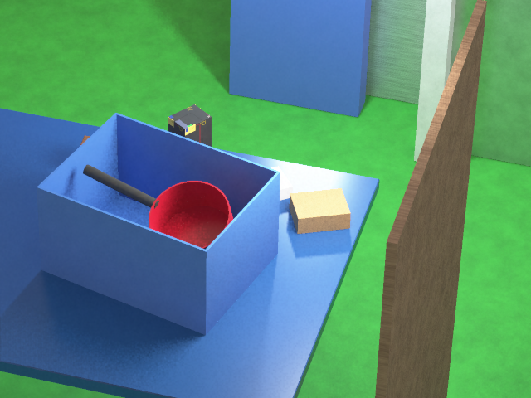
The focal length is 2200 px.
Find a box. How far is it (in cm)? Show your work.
Position in the image: (319, 211)
Edge pixels: (292, 213), (348, 208)
Size in pixels = sqrt((348 - 292)**2 + (213 - 208)**2) = 56 px
Actual size ~ 12.1 cm
Depth = focal length * actual size / size in pixels = 2200 * 12.1 / 56 = 475.4 cm
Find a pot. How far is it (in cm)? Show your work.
Position in the image: (179, 208)
Edge pixels: (83, 169), (228, 224)
Size in pixels = sqrt((228 - 83)**2 + (224 - 169)**2) = 155 px
Actual size ~ 32.1 cm
Depth = focal length * actual size / size in pixels = 2200 * 32.1 / 155 = 455.6 cm
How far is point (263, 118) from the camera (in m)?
6.331
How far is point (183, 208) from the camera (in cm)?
459.3
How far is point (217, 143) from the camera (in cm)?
622.9
